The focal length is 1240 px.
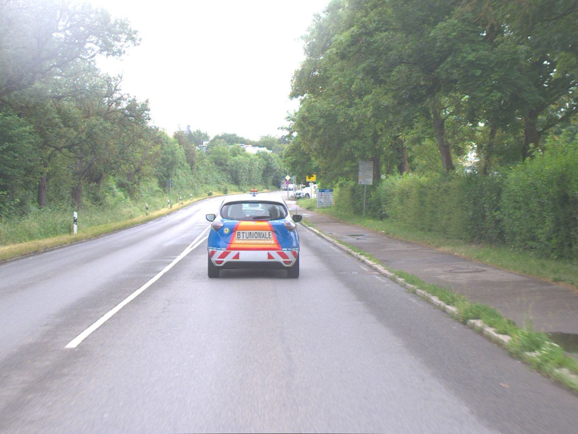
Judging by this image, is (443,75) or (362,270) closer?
(362,270)

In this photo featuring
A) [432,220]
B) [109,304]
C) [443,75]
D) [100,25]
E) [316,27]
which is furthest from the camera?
[316,27]

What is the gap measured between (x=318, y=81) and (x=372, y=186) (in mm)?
7632

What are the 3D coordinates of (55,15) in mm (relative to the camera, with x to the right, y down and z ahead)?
(-7798, -6698, 41288)

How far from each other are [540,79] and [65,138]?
2923cm

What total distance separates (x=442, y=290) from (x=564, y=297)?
189cm

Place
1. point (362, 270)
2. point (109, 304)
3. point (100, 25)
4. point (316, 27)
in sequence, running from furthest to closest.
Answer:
point (316, 27) > point (100, 25) > point (362, 270) > point (109, 304)

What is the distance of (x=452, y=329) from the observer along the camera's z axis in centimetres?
1408

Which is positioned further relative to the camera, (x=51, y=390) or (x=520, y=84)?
(x=520, y=84)

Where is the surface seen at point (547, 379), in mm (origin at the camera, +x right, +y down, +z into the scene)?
(2164, 1352, 10393)

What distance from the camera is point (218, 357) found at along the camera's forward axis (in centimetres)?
1158

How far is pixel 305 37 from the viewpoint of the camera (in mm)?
75131

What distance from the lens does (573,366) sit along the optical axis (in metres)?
10.6

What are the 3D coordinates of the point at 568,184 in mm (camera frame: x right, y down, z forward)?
(5589, -639, 24863)

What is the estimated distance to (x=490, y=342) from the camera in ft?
42.4

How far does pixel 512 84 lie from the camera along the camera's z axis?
101 ft

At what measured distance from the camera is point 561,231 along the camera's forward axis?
2580cm

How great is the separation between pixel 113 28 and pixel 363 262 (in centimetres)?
1677

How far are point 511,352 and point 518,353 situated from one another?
236 millimetres

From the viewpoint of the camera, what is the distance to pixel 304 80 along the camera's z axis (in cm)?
6749

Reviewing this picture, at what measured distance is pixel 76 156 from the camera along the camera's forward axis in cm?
6781

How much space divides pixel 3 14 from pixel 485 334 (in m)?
29.7
